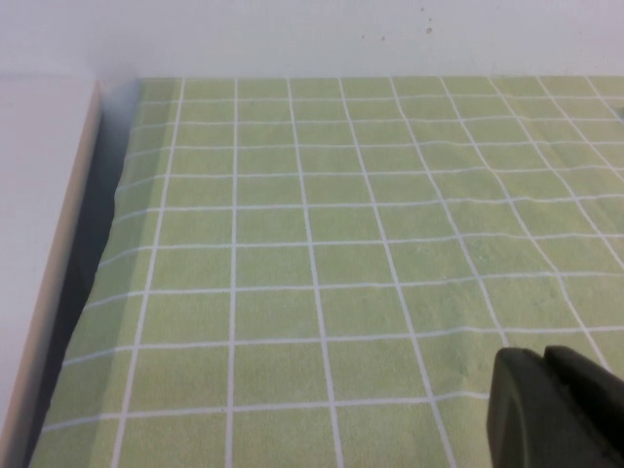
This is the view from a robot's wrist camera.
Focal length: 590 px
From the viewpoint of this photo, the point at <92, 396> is 11 inches away.
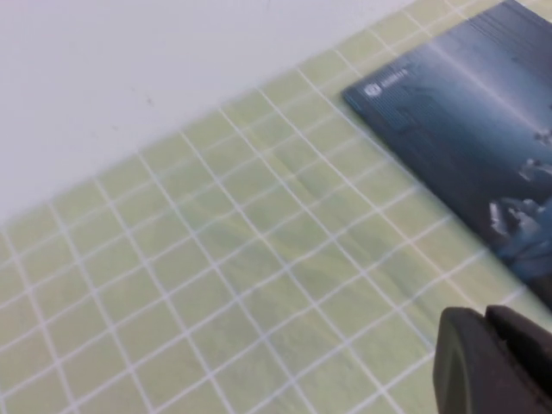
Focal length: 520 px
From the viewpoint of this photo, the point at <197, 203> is 19 inches away.
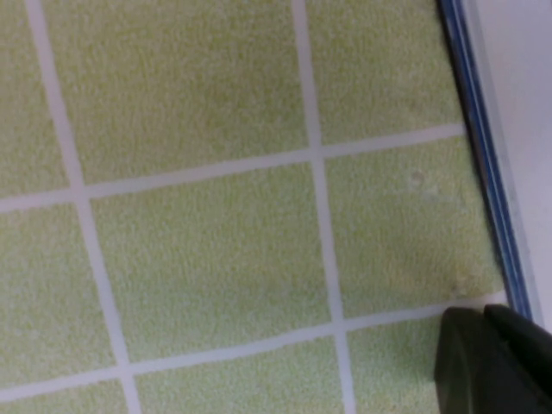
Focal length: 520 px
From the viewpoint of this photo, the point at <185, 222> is 5 inches away.
